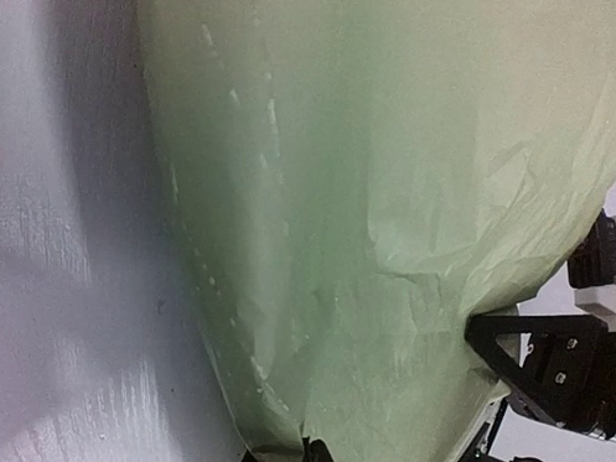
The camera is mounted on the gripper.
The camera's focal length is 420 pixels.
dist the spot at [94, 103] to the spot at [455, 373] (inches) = 6
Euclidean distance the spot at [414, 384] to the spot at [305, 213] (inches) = 3
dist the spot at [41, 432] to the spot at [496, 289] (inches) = 6
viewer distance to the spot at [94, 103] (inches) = 3
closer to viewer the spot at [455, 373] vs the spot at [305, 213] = spot at [305, 213]
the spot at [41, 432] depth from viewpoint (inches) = 3
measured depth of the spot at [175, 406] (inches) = 4
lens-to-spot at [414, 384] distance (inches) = 5
